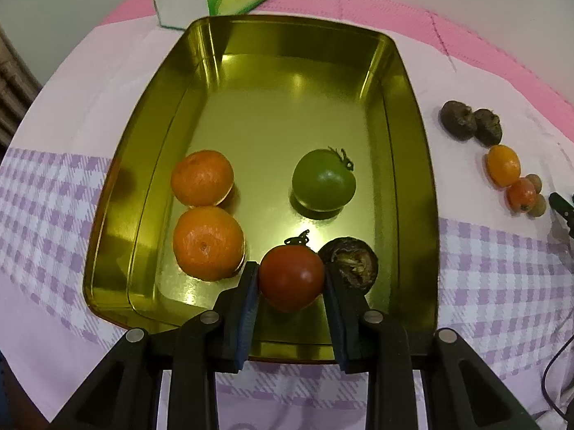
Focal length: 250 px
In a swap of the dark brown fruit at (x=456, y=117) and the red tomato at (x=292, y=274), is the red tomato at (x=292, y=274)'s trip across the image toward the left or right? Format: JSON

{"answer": "right"}

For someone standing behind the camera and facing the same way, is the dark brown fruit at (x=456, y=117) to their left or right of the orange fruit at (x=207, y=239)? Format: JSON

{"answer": "right"}

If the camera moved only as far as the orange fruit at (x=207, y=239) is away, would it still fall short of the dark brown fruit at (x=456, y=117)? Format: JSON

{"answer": "yes"}

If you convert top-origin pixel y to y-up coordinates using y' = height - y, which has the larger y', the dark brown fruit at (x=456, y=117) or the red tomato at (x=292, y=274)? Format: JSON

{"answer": "the dark brown fruit"}

